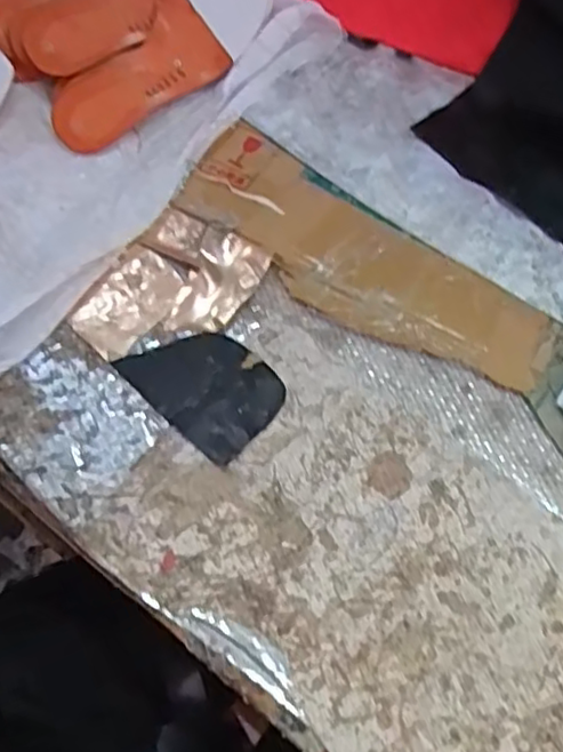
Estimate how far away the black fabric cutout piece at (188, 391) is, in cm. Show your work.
Edges: (129, 355), (236, 458)
Real size ≈ 10.8 cm
Size in the image = sqrt((236 - 129)^2 + (458 - 355)^2) = 149 px
Focal length ≈ 700 px
Depth = focal length * real size / size in the image = 700 * 10.8 / 149 = 50.7 cm
